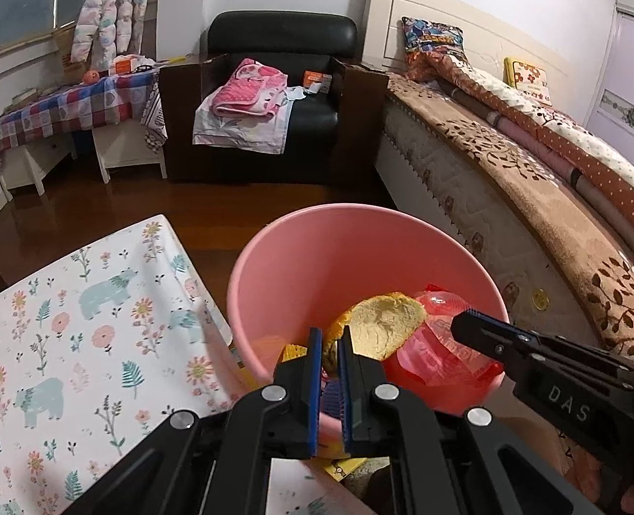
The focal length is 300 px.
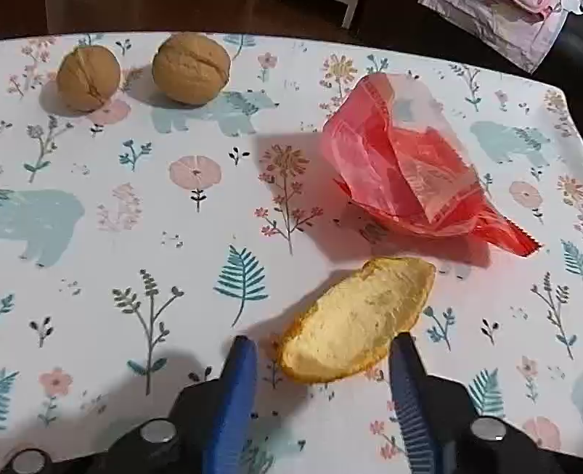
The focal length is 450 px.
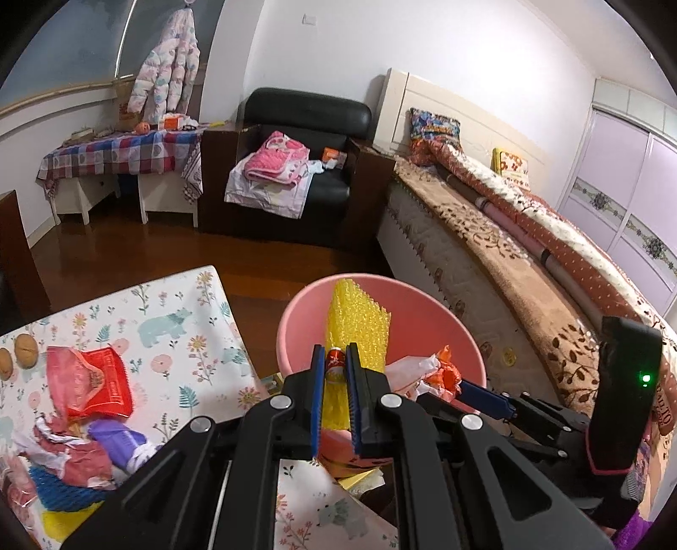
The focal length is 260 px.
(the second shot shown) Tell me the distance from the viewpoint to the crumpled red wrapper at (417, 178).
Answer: 0.18 meters
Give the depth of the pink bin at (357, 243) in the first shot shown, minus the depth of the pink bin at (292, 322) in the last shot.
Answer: 0.06 meters
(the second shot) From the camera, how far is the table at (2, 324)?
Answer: 0.14 meters
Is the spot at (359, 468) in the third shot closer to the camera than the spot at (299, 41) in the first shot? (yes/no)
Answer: Yes
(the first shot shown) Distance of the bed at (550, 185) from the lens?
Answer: 0.50 meters
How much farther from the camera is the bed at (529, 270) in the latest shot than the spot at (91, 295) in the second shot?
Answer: 0.40 meters
